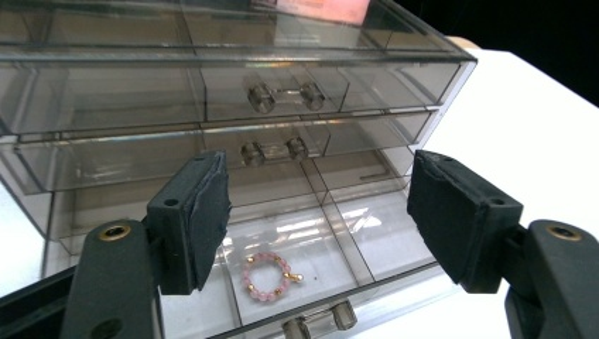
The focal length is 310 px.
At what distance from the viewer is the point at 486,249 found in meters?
0.073

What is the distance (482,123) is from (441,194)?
30.1 centimetres

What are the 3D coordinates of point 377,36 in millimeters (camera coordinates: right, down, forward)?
(61, -101, 232)

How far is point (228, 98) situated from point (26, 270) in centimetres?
13.0

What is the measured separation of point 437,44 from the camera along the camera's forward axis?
18.4 centimetres

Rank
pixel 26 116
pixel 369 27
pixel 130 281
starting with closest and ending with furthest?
pixel 130 281 < pixel 26 116 < pixel 369 27

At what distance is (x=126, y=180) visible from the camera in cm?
14.8

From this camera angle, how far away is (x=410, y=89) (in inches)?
6.88

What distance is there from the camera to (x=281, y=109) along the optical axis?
0.491ft

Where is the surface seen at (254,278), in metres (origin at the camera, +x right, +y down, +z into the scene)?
(-0.023, 0.058, 0.161)

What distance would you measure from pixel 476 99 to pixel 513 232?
0.358 metres

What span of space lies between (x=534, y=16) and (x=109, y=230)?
4.085 ft

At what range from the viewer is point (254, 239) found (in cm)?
17.8

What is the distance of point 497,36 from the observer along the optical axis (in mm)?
1034

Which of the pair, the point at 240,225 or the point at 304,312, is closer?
the point at 304,312

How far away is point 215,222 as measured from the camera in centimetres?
8.8

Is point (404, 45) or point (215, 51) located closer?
point (215, 51)
